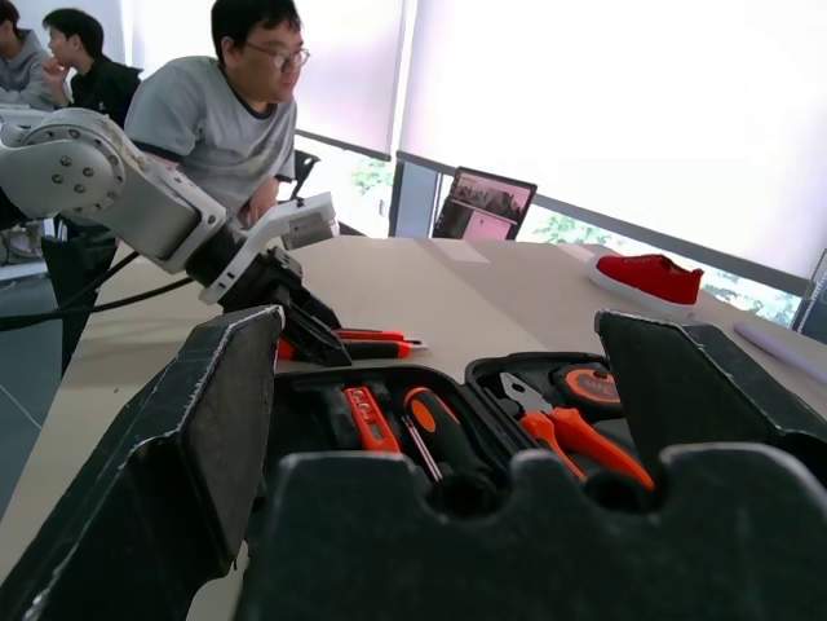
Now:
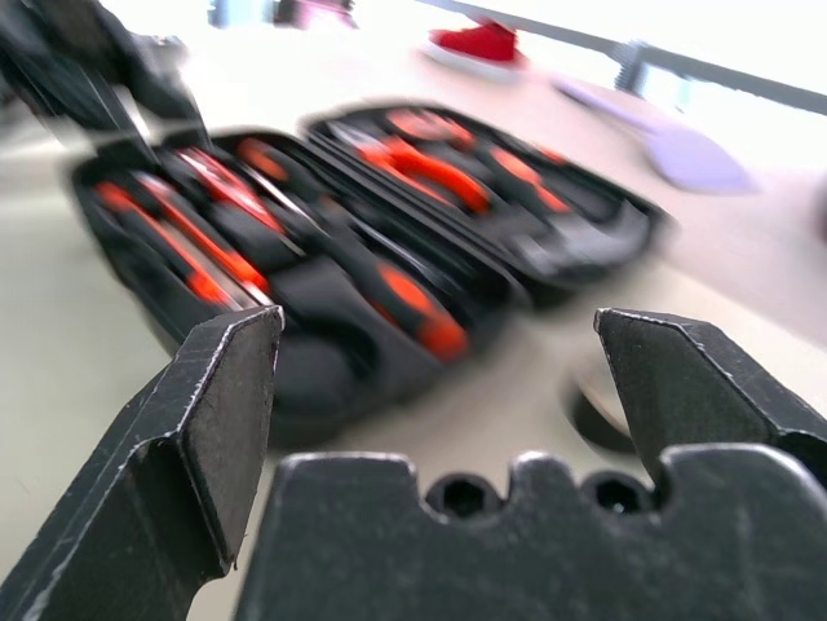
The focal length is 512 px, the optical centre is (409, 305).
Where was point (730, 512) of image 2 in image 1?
on the gripper
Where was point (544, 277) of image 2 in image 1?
out of view
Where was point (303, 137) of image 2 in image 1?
[461, 383]
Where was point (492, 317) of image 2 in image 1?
out of view
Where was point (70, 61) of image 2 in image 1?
hidden
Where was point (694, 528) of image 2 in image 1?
on the gripper
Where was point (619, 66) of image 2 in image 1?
[801, 306]
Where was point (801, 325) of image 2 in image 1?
out of view
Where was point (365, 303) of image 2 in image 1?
out of view
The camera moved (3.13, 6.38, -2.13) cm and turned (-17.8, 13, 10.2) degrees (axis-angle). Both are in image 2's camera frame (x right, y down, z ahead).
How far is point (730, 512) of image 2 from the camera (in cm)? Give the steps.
In image 1: it moves with the camera, so can't triangulate
Depth by eye: about 4.5 cm
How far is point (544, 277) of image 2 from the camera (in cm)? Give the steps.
In image 1: out of view, so can't triangulate
Depth by eye: about 24.7 cm
